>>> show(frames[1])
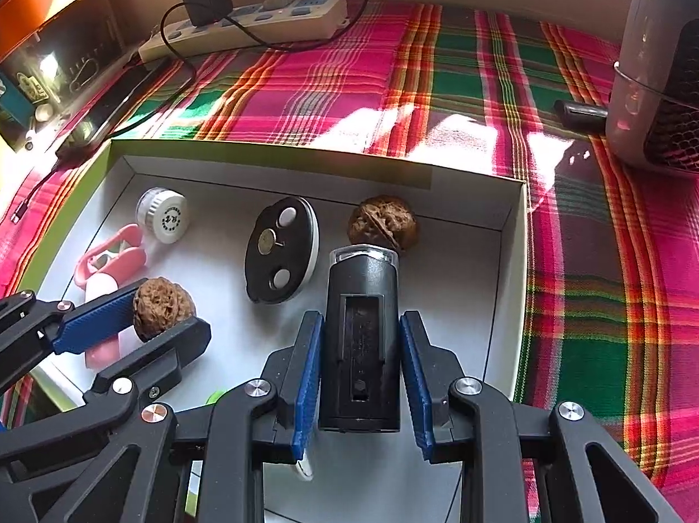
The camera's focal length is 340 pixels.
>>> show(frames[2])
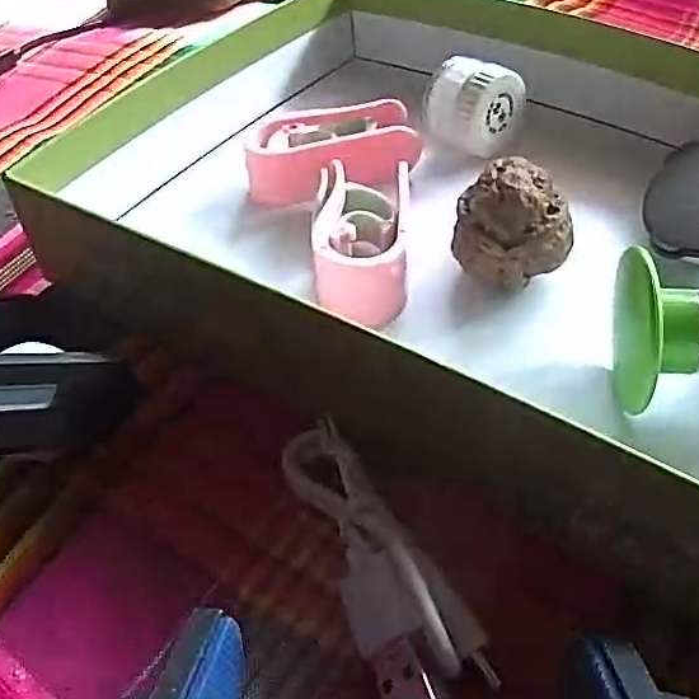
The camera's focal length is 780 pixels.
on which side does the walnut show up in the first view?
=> Left
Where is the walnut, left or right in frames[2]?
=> Right
